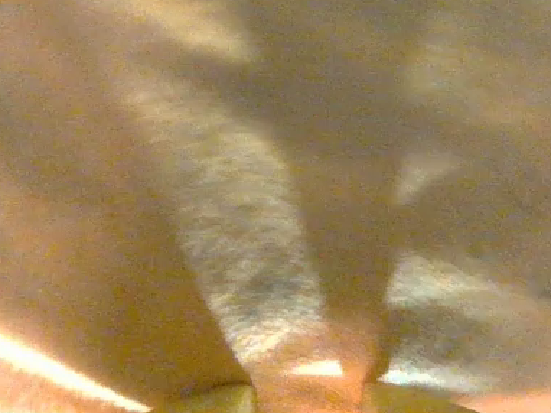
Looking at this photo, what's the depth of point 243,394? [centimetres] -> 8.6cm
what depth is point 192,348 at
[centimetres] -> 8.6cm
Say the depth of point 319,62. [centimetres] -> 6.4cm
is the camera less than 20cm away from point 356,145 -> yes
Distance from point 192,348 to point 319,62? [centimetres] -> 4.7cm
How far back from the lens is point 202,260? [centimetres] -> 7.7cm
